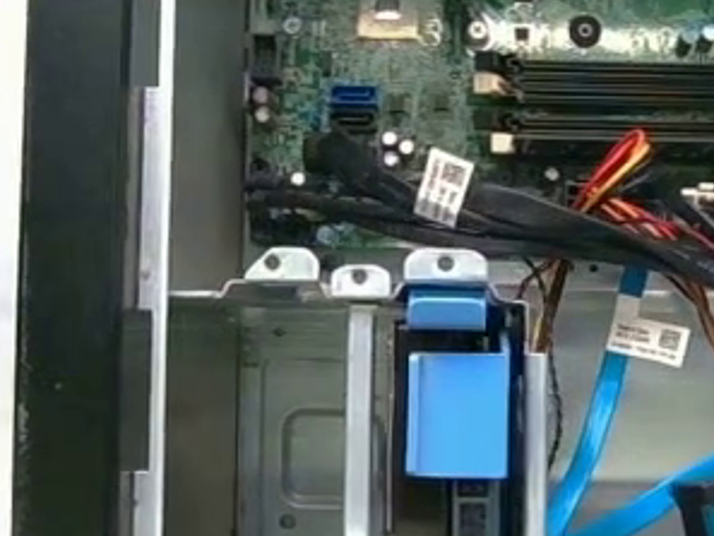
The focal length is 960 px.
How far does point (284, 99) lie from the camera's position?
353 mm

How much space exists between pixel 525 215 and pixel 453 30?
0.108 meters

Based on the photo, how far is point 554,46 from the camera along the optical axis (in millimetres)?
343

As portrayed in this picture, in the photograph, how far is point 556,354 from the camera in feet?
1.147

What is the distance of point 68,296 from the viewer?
19.4 centimetres

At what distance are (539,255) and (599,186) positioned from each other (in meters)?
0.027

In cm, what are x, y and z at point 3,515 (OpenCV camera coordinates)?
(-13.2, 9.4, 38.0)

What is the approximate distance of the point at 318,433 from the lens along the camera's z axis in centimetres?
36.0

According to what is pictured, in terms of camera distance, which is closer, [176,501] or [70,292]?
[70,292]

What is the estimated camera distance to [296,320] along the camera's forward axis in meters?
0.362

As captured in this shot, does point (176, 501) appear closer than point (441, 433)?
No

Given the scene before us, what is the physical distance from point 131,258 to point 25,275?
0.020 m

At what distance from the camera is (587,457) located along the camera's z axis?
0.286 m

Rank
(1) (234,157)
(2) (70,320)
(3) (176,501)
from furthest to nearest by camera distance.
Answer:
(1) (234,157)
(3) (176,501)
(2) (70,320)

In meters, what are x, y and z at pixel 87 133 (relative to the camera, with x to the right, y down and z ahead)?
(-0.051, -0.026, 0.196)

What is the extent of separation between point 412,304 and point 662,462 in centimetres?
19.2

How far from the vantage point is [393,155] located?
33.9 cm

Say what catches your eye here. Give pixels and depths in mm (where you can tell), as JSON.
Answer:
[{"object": "light-blue cable", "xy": [698, 508]}, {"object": "disk", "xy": [460, 409], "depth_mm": 200}]
